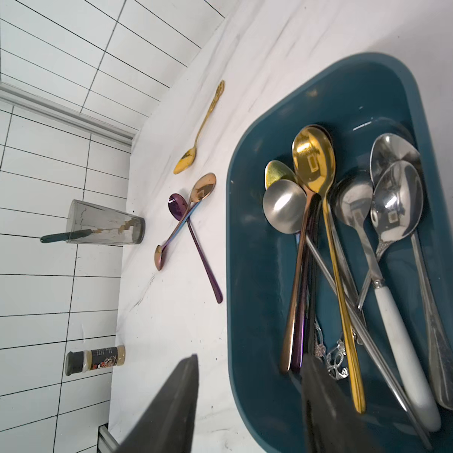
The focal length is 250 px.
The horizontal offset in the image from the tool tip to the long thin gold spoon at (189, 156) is 4.2 in left.
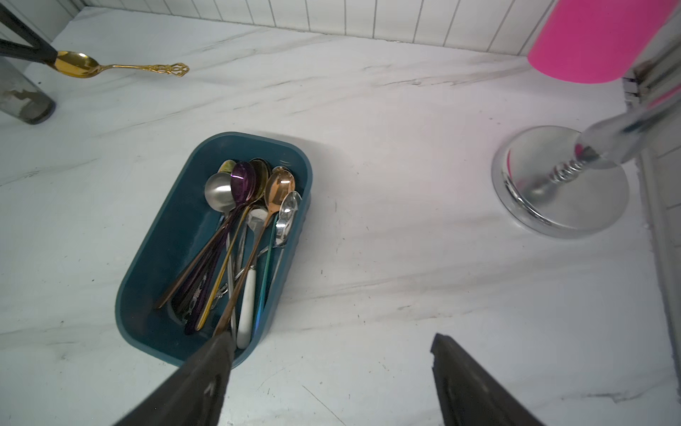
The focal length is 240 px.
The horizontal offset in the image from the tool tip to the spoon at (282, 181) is 2.6 in left.
